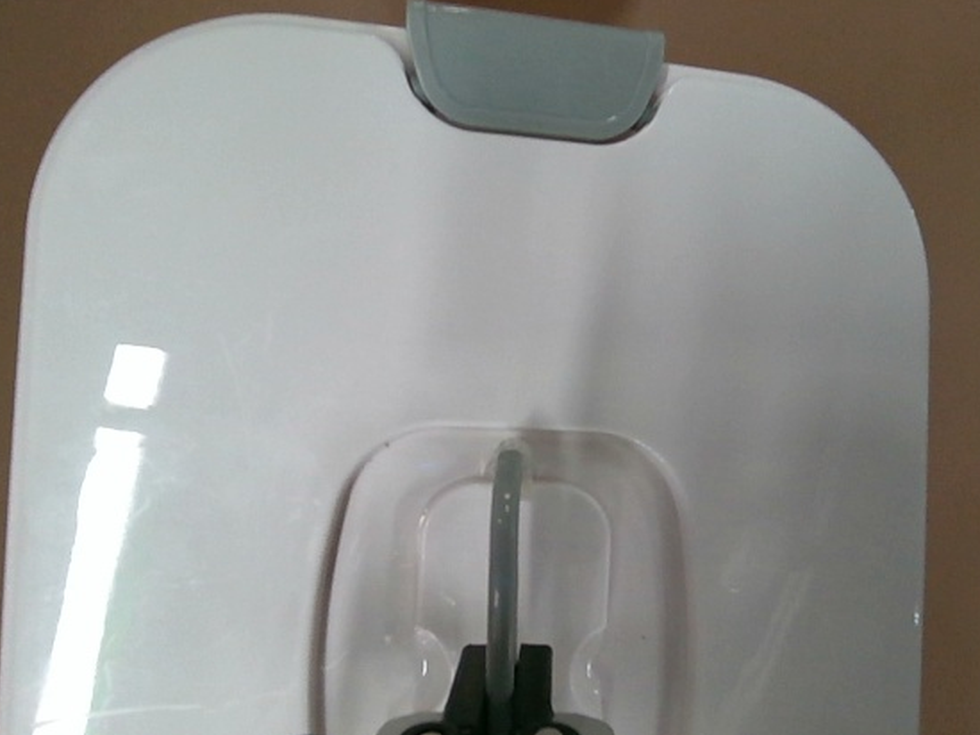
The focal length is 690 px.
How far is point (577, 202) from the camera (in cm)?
18.9
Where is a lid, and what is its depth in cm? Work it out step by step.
Location: (241, 346)
Edge pixels: (16, 429), (926, 443)
Apparent size = √((926 − 16)² + (443 − 429)²) = 910 px
Physical size ≈ 23.3 cm
Depth = focal length × physical size / apparent size = 690 × 23.3 / 910 = 17.7 cm
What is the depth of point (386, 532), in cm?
19.2
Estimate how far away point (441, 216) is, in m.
0.186
